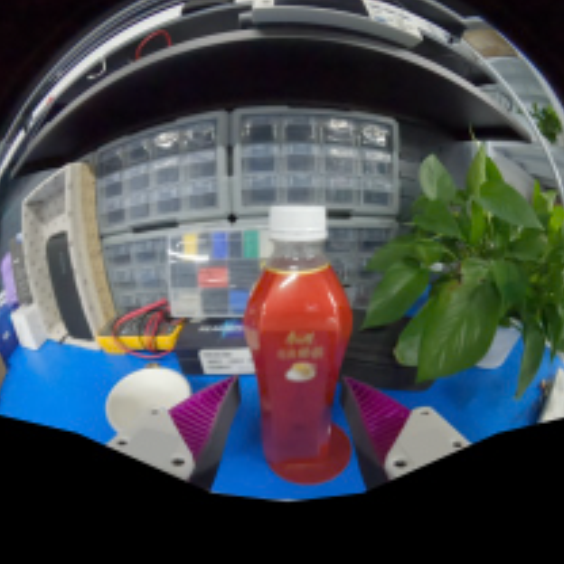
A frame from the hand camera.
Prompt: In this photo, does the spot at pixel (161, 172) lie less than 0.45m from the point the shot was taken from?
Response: yes

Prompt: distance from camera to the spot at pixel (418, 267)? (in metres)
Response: 0.24m

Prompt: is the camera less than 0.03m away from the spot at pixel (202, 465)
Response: no

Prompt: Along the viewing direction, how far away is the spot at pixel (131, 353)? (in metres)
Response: 0.32m

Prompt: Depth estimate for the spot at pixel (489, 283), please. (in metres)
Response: 0.15m

